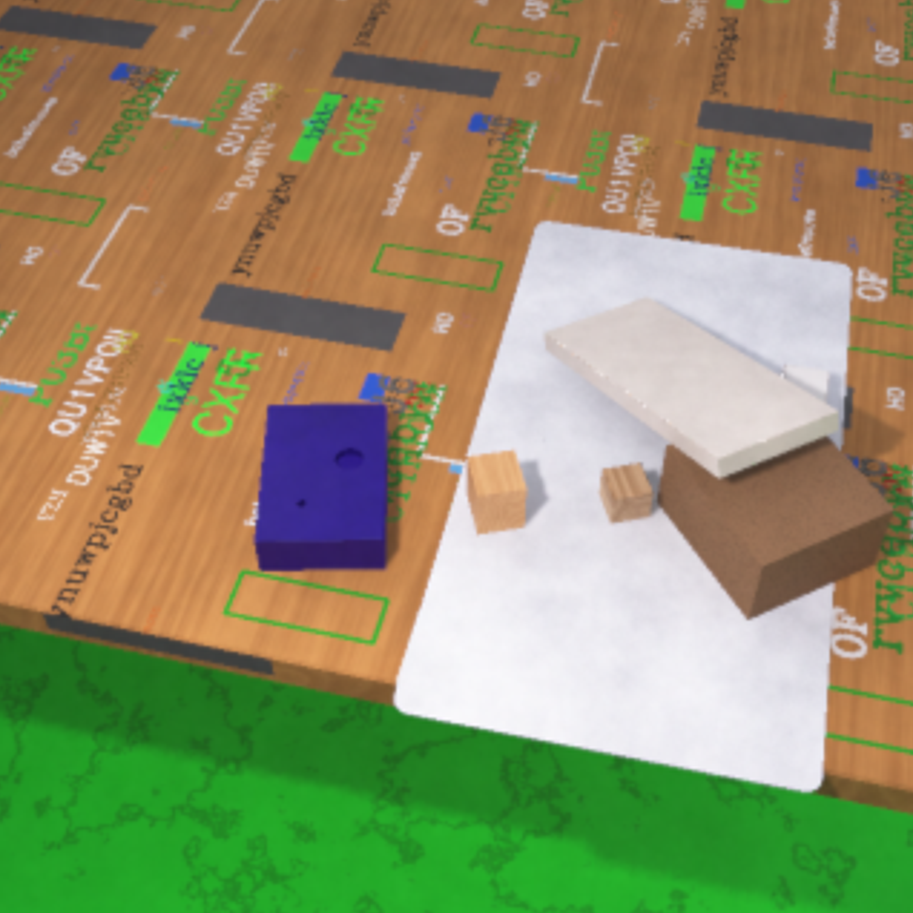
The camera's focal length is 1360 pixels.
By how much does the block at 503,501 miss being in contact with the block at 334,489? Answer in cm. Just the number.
5.3
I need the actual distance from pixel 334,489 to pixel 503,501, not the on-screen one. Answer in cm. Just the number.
10.8
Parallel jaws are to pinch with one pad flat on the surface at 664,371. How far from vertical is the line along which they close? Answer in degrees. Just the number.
19
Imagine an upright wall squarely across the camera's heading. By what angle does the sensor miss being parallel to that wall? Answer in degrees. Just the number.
48
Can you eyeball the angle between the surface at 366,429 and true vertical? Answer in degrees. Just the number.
90
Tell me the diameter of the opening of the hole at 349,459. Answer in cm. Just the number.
1.9
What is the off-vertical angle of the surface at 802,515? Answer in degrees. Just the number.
90
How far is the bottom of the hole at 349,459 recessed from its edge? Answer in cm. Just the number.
0.6
